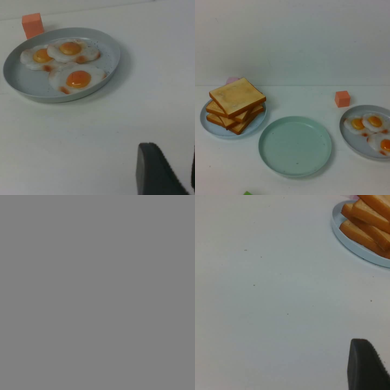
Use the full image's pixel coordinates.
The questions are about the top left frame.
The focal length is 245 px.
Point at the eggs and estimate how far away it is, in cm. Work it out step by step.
Position in the image: (77, 78)
Opposite edges: (51, 85), (97, 67)
Size in pixels = √((97 − 51)² + (85 − 67)²) = 49 px
Real size ≈ 7.8 cm
Depth = focal length × real size / size in pixels = 245 × 7.8 / 49 = 39.0 cm
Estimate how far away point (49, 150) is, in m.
0.289
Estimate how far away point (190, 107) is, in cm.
30.5
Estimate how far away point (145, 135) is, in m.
0.285
